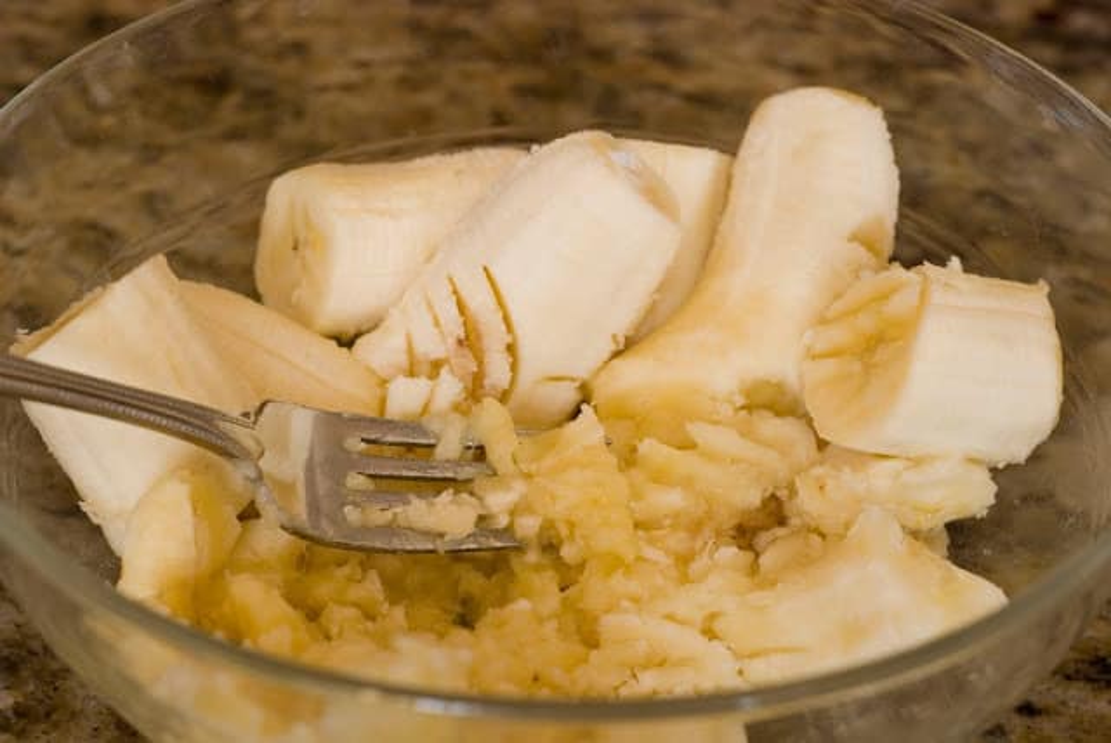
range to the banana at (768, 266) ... 0.479 metres
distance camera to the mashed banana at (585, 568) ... 0.431 metres
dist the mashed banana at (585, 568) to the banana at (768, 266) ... 0.083 metres
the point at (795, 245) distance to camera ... 0.480 metres
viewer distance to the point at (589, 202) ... 0.464 metres
